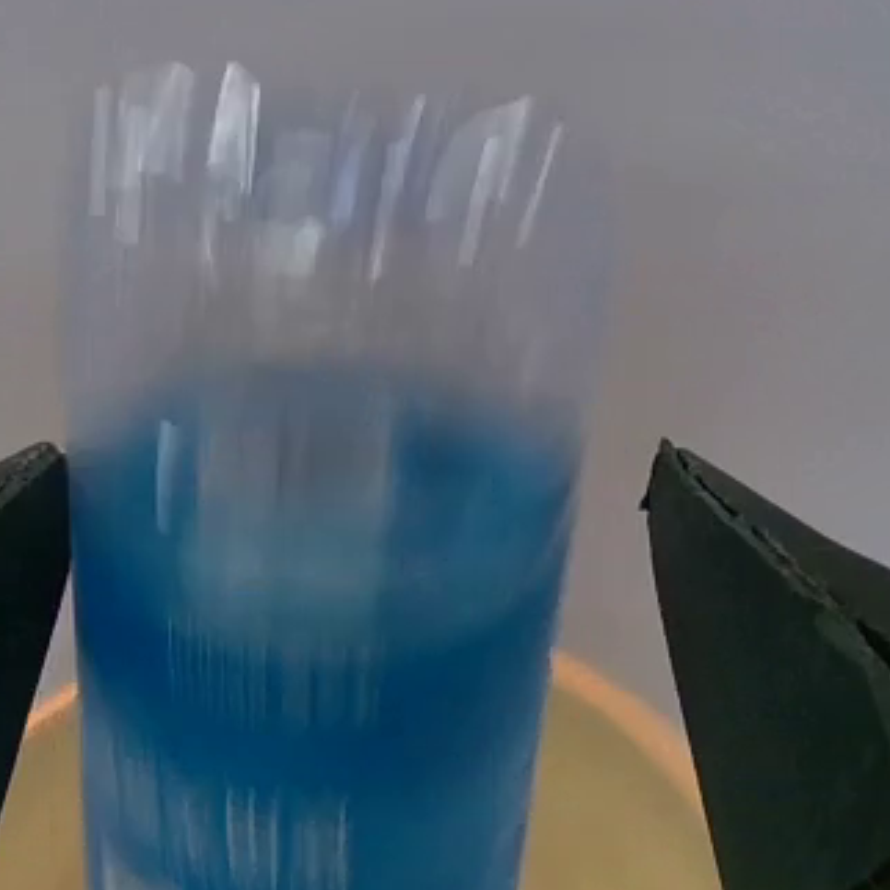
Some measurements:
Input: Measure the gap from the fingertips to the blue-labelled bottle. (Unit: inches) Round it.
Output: About 2 inches.
